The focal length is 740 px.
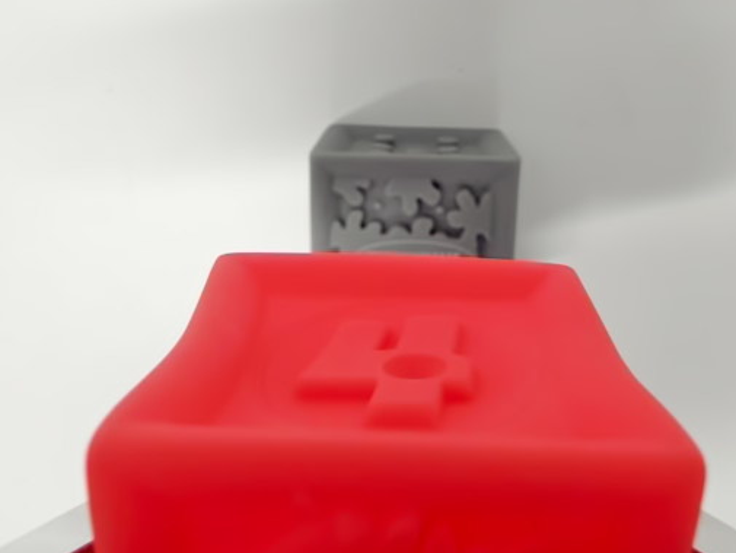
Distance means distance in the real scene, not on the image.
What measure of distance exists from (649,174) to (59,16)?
0.194 metres

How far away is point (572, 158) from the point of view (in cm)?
23.8

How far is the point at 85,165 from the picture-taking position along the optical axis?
25.0 cm

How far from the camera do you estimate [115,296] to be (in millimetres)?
264

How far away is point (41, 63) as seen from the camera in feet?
0.786

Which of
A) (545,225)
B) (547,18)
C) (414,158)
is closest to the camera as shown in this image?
(414,158)

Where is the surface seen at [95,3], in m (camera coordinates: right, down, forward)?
(-0.084, -0.084, 0.232)

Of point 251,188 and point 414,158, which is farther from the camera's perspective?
point 251,188

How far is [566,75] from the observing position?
0.752ft

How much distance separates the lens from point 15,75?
0.792ft

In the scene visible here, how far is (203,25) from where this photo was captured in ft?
0.762

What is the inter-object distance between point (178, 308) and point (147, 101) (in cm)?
7.1

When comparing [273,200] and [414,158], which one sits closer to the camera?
[414,158]

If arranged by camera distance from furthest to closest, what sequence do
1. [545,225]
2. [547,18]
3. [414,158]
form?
[545,225] → [547,18] → [414,158]

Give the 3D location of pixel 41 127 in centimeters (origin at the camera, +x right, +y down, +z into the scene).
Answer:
(-10.6, -4.9, 24.6)

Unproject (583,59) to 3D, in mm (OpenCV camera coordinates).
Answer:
(68, -68, 227)

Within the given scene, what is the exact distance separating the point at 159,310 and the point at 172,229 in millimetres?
30

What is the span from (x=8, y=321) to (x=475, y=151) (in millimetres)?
175

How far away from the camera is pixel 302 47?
0.762 ft

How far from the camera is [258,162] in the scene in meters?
0.245

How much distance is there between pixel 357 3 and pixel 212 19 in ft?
0.150

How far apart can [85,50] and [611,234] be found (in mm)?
180

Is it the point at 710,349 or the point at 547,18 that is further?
the point at 710,349
